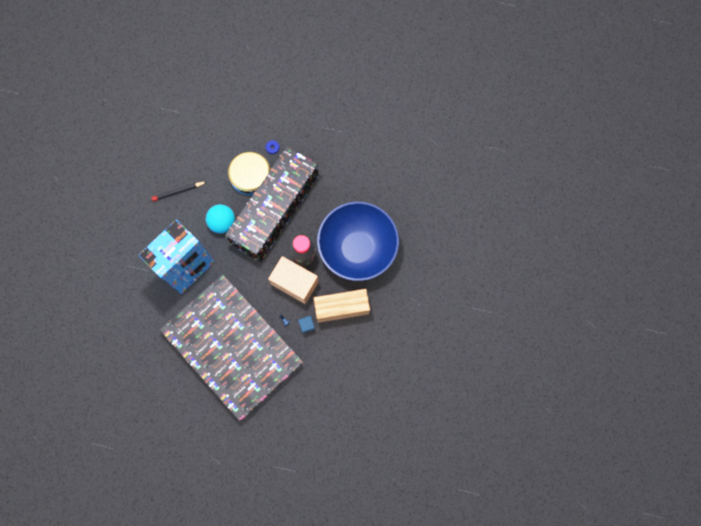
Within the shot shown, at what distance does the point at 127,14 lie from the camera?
150.0 cm

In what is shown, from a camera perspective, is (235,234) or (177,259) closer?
(177,259)

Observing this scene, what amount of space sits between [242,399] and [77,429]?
12.60 inches

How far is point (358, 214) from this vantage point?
4.502 ft

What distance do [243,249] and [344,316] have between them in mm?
241

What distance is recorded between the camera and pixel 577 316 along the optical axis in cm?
135.7

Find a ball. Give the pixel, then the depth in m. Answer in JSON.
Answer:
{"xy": [220, 218], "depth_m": 1.337}

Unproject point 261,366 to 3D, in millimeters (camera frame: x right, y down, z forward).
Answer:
(-170, 196, 1301)

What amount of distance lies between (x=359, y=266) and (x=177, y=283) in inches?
14.03

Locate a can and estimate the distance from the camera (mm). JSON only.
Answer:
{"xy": [248, 172], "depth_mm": 1382}

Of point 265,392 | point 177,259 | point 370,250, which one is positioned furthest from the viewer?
point 370,250

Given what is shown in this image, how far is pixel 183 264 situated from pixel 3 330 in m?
0.41

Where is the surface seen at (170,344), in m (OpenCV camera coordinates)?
(-0.352, 0.159, 1.335)

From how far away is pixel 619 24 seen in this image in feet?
4.95

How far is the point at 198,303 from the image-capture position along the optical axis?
4.355ft

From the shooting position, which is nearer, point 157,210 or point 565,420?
point 565,420

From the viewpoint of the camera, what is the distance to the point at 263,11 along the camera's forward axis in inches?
59.26

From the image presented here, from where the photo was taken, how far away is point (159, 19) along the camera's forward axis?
149.8 cm

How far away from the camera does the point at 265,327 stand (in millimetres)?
1318
